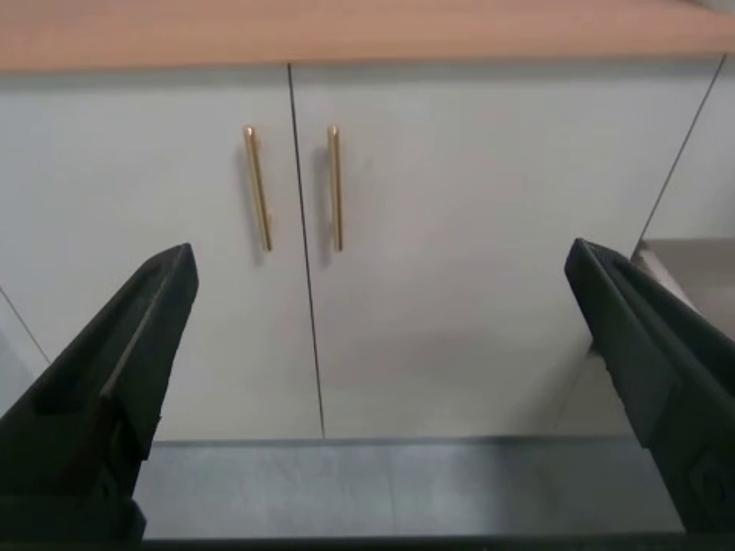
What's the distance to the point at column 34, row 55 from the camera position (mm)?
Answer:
approximately 447 mm
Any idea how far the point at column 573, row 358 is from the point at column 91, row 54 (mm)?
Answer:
approximately 734 mm
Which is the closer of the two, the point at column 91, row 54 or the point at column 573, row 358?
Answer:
the point at column 91, row 54
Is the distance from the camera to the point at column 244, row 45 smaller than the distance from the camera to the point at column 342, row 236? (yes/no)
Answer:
yes
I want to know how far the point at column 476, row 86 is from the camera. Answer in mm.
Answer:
approximately 492 mm
